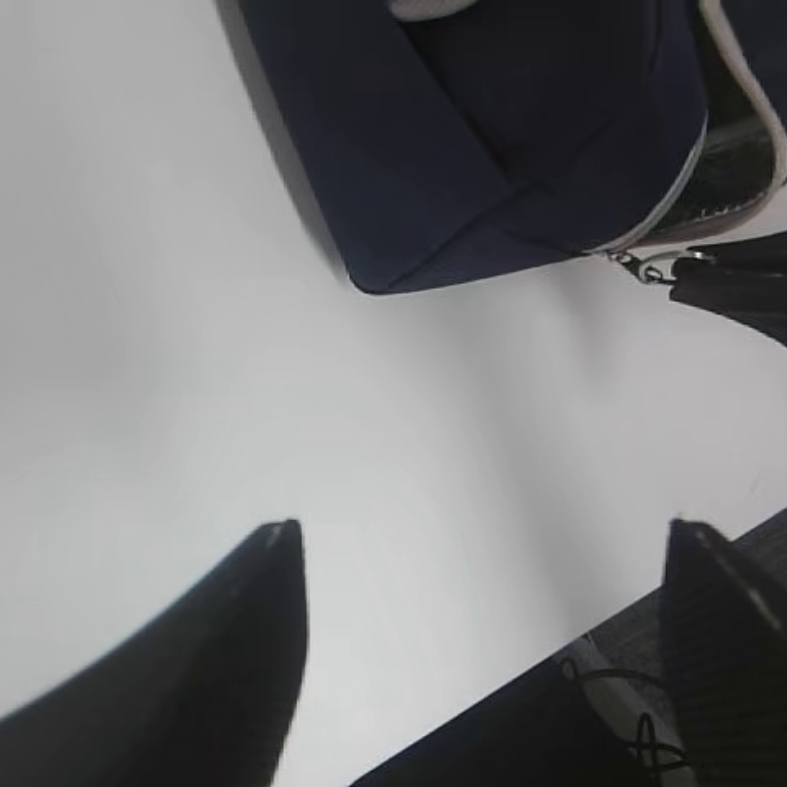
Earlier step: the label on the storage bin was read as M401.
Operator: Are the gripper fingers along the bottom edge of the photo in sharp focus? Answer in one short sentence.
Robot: No, they look blurry.
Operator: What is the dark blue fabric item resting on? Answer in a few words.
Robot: On a white tabletop
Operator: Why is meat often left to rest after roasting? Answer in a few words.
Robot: To help it keep its juices
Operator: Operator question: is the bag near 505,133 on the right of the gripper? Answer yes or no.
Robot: yes
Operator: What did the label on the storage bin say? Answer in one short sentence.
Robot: The storage bin's label said M401.
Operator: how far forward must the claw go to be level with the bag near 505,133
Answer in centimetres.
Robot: 19.6 centimeters
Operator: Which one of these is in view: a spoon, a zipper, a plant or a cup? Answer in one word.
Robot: Zipper
